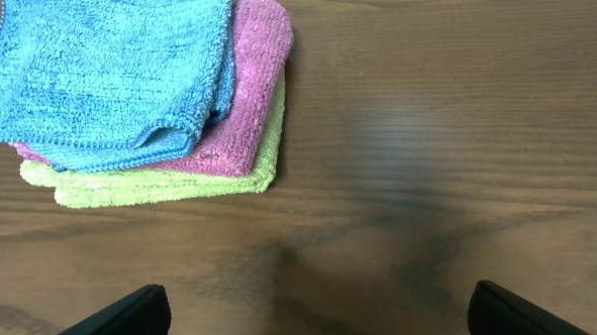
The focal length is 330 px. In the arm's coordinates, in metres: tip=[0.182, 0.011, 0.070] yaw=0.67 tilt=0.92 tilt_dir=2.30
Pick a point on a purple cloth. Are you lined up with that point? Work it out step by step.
Purple cloth: pixel (221, 156)
Going straight down, the gripper lands at: (322, 319)
Offset right in the image: about -0.051 m
Offset up in the image: about 0.075 m
Image right, in the arm's axes = (cos(yaw), sin(yaw)) = (cos(0.67), sin(0.67)) = (0.784, 0.621)
Image up, in the arm's axes = (-sin(yaw), cos(yaw)) = (-0.621, 0.784)
Move = offset right * image right + offset up * image up = -0.051 * (0.784, 0.621) + 0.075 * (-0.621, 0.784) = (-0.087, 0.027) m
Target = tip + move = (0.182, 0.011) + (-0.087, 0.027) = (0.095, 0.038) m
Length of the move = sqrt((-0.087)^2 + 0.027^2) = 0.091 m
Lined up (within 0.02 m)? 0.091 >= 0.02, so no
